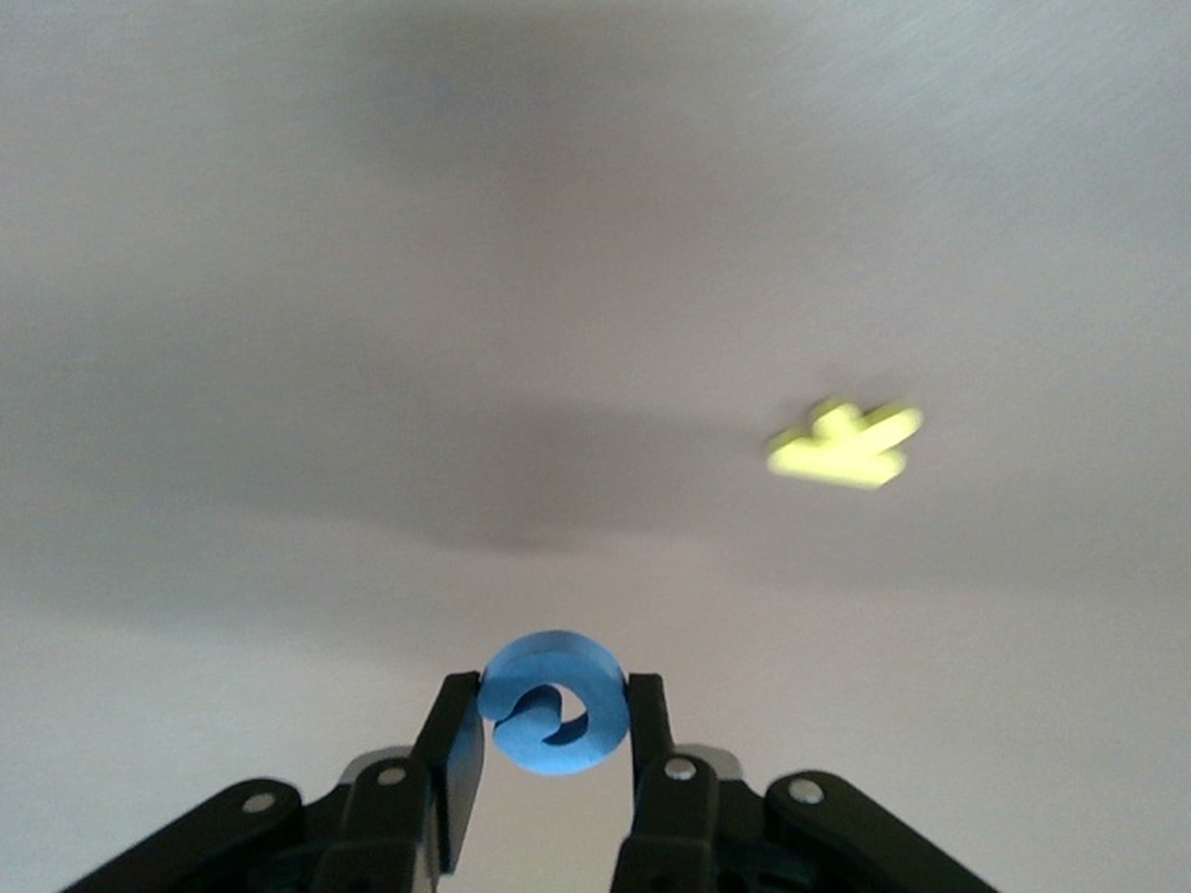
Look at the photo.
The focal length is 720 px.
Question: Jaw opening for the blue letter? (Use 'n/a' if it's out of view.)
Answer: Approximately 2.9 centimeters

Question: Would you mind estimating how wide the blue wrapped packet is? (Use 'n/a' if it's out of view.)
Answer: n/a

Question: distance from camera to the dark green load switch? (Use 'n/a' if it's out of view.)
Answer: n/a

